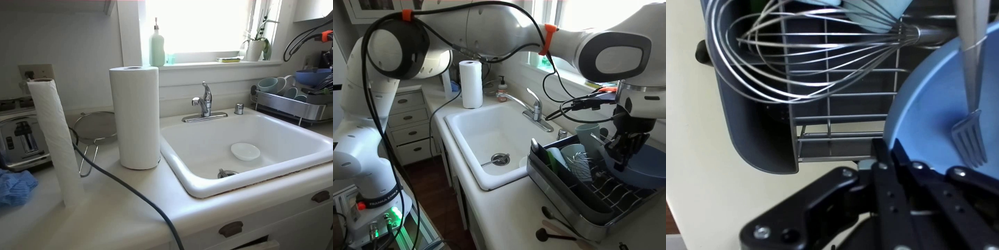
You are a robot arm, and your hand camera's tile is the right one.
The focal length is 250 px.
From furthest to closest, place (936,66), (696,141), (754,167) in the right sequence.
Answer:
(696,141), (754,167), (936,66)

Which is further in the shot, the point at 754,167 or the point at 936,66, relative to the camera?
the point at 754,167

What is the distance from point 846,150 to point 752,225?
224mm

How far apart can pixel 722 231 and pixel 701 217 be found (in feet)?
0.17

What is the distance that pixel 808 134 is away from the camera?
13.28 inches

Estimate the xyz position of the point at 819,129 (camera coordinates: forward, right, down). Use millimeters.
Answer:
(351, -18, 6)

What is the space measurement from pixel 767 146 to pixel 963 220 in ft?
0.73

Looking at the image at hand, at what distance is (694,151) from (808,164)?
0.19 metres

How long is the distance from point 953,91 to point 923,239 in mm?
129

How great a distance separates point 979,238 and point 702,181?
0.47 m

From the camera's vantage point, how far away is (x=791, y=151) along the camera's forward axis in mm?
271

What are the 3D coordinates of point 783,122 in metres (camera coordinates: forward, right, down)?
(0.337, -0.065, -0.003)

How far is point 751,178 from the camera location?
450 millimetres

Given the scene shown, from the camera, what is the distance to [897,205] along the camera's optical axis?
0.09 meters

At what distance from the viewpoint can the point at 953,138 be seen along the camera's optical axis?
199 millimetres

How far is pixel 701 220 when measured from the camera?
0.49 metres

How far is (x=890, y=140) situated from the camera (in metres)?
0.15

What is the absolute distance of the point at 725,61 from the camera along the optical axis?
20.2cm

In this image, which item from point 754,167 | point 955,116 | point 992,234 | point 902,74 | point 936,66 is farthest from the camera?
point 902,74

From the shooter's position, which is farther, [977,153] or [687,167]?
[687,167]

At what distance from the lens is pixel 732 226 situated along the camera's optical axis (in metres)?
0.50

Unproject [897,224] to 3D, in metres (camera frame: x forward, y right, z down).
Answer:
(0.079, 0.020, 0.031)

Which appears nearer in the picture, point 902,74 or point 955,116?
point 955,116
